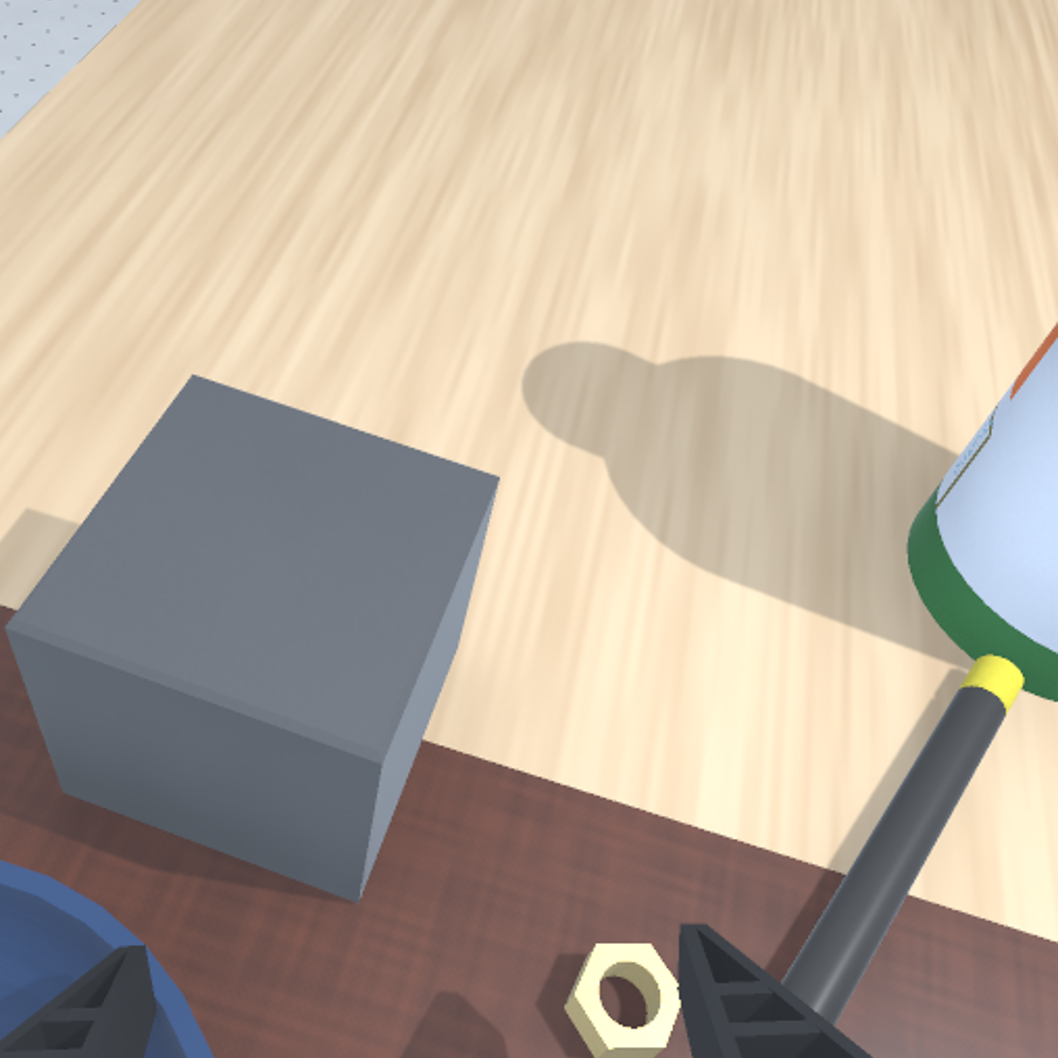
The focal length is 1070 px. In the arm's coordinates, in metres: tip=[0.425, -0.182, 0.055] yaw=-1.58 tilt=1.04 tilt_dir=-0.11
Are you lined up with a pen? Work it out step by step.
Pen: at (902, 840)
Going straight down, the gripper lands at: (393, 1033)
Error right in the image ~ 0.092 m
Error up in the image ~ 0.030 m
Image right, in the arm's axes = (cos(yaw), sin(yaw)) = (cos(-1.58), sin(-1.58)) = (-0.009, -1.000)
Image up, in the arm's axes = (-sin(yaw), cos(yaw)) = (1.000, -0.009)
Move = error right * image right + error up * image up = 0.092 * (-0.009, -1.000) + 0.030 * (1.000, -0.009) = (0.029, -0.092) m
Goal = tip + move = (0.425, -0.182) + (0.029, -0.092) = (0.454, -0.274) m
Distance to move = sqrt(0.029**2 + (-0.092)**2) = 0.096 m
Lined up (within 0.02 m)? 0.096 >= 0.02, so no
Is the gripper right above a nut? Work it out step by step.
Nut: at (652, 990)
Going straight down, the gripper lands at: (393, 1033)
Error right in the image ~ 0.042 m
Error up in the image ~ 0.005 m
Image right, in the arm's axes = (cos(yaw), sin(yaw)) = (cos(-1.58), sin(-1.58)) = (-0.009, -1.000)
Image up, in the arm's axes = (-sin(yaw), cos(yaw)) = (1.000, -0.009)
Move = error right * image right + error up * image up = 0.042 * (-0.009, -1.000) + 0.005 * (1.000, -0.009) = (0.005, -0.042) m
Goal = tip + move = (0.425, -0.182) + (0.005, -0.042) = (0.430, -0.224) m
Distance to move = sqrt(0.005**2 + (-0.042)**2) = 0.042 m
Lined up (within 0.02 m)? 0.042 >= 0.02, so no
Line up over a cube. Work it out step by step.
Cube: at (257, 632)
Going straight down, the gripper lands at: (393, 1033)
Error right in the image ~ -0.025 m
Error up in the image ~ 0.040 m
Image right, in the arm's axes = (cos(yaw), sin(yaw)) = (cos(-1.58), sin(-1.58)) = (-0.009, -1.000)
Image up, in the arm's axes = (-sin(yaw), cos(yaw)) = (1.000, -0.009)
Move = error right * image right + error up * image up = -0.025 * (-0.009, -1.000) + 0.040 * (1.000, -0.009) = (0.040, 0.025) m
Goal = tip + move = (0.425, -0.182) + (0.040, 0.025) = (0.465, -0.157) m
Distance to move = sqrt(0.040**2 + 0.025**2) = 0.047 m
Already lined up (within 0.02 m)? 0.047 >= 0.02, so no
